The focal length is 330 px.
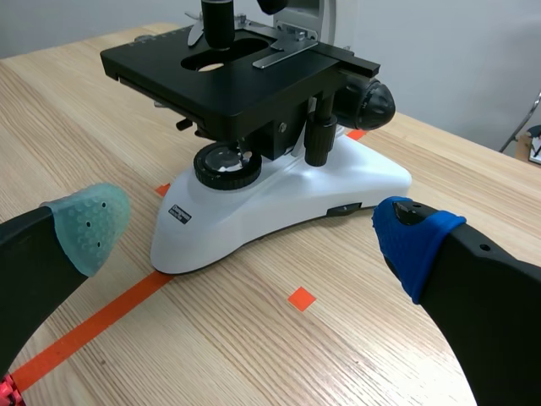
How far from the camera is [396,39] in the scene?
3.643 ft

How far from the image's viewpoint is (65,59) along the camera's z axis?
2.220 ft

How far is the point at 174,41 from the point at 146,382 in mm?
269

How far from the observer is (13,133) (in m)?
0.485

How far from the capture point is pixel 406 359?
27.5 cm

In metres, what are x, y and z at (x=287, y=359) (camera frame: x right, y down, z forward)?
(0.010, 0.131, 0.271)

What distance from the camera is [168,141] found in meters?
0.482

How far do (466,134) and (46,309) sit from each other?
5.134 ft

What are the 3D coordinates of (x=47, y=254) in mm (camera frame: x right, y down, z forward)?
(-60, 14, 86)

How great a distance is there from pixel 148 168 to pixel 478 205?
0.428 meters

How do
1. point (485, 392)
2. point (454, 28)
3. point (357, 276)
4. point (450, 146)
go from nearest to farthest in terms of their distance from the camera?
point (485, 392)
point (357, 276)
point (450, 146)
point (454, 28)

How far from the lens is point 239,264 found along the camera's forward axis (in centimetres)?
33.5

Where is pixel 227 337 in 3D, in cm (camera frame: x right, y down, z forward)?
(-4.1, 11.7, 28.3)

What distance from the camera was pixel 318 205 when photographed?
13.94 inches

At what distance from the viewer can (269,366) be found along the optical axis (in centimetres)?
26.7

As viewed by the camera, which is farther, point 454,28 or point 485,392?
point 454,28

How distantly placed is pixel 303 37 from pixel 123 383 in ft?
1.023

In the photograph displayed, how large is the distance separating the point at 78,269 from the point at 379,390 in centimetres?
24.9

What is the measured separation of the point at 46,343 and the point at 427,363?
317 millimetres

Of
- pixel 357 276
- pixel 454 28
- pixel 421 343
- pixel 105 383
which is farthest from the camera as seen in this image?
pixel 454 28

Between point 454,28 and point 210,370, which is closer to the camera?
point 210,370

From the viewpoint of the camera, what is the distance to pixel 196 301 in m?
0.305

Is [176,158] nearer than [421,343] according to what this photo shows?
No
